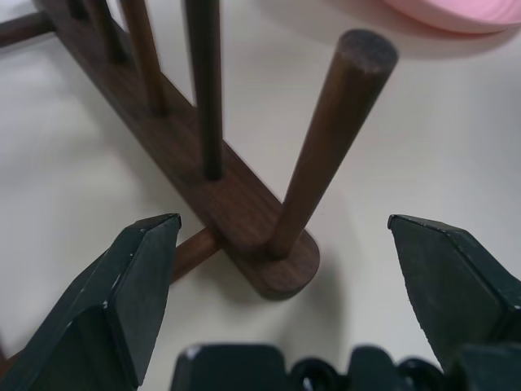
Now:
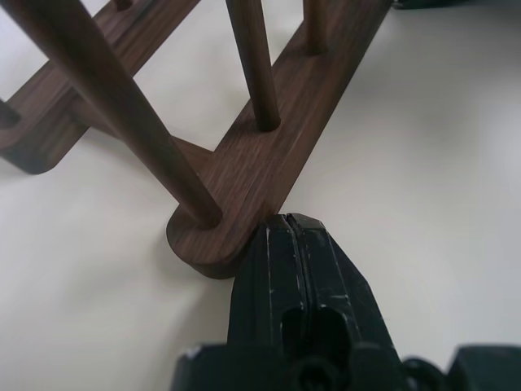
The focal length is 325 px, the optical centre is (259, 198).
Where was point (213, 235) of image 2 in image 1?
moved
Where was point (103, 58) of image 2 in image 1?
on the gripper
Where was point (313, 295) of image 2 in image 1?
on the gripper
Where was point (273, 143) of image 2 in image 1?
moved
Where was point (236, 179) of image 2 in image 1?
moved
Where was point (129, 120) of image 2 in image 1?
on the gripper
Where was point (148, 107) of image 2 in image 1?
on the gripper
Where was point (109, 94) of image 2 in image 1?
on the gripper
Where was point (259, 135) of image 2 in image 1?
moved
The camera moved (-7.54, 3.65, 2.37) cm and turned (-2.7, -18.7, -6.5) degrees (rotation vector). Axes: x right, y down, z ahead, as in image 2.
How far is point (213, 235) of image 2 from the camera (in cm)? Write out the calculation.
In image 1: it moved, so can't triangulate
Estimated depth ≈ 9.2 cm
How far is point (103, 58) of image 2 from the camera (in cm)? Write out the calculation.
In image 1: it moves with the camera, so can't triangulate
Estimated depth ≈ 5.4 cm
